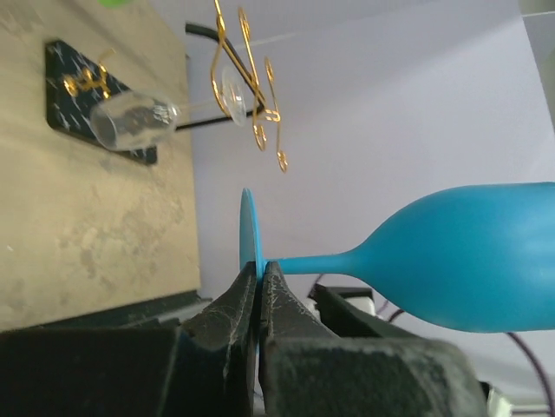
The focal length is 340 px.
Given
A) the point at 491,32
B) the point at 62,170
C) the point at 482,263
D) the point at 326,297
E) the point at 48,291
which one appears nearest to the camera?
the point at 482,263

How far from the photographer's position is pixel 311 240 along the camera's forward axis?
0.896 metres

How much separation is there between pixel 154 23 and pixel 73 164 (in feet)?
1.666

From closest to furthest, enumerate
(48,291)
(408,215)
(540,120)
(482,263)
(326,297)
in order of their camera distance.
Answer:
(482,263)
(408,215)
(326,297)
(48,291)
(540,120)

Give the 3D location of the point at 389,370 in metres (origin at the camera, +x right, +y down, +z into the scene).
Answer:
(0.010, 0.014, 0.030)

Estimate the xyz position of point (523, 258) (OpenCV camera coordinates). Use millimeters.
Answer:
(87, 17, 120)

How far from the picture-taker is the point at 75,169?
52.5 cm

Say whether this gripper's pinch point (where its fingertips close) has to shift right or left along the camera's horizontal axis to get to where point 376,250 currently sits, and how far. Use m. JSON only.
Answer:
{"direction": "right", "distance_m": 0.049}

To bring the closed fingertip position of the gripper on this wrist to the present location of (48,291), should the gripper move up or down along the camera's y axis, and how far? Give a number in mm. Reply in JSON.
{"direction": "down", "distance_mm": 83}

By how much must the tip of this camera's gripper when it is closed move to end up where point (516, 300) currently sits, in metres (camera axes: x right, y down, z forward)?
(0.094, 0.007, -0.027)

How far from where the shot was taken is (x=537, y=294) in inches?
4.71

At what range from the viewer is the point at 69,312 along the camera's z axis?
482 millimetres

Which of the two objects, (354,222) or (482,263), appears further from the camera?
(354,222)

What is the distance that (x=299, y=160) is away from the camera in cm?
92.8

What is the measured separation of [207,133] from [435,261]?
938mm

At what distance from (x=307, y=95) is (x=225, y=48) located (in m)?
0.532

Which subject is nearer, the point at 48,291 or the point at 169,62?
the point at 48,291

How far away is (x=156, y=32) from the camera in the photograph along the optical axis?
84.0 centimetres

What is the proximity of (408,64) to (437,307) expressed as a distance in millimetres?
936

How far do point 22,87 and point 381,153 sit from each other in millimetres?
756

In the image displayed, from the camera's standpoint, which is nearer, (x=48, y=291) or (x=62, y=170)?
(x=48, y=291)

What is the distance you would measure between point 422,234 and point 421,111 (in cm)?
85.7

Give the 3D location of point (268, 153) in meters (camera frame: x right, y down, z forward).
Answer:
(-0.038, -0.163, 0.947)

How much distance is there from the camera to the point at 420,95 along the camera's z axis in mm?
892

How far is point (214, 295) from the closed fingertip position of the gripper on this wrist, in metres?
0.828

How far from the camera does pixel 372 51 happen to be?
36.87 inches

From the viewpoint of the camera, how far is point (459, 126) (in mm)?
861
